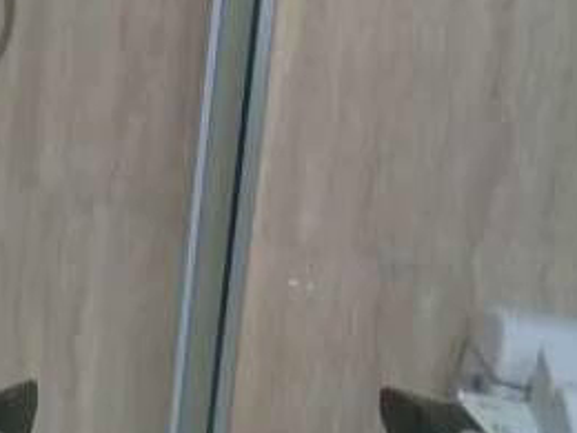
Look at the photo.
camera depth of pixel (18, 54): 1.15m.
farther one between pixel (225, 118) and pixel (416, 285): Pixel (416, 285).
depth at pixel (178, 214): 1.20m.
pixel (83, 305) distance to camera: 1.21m.
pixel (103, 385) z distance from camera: 1.23m.
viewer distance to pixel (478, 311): 1.27m.
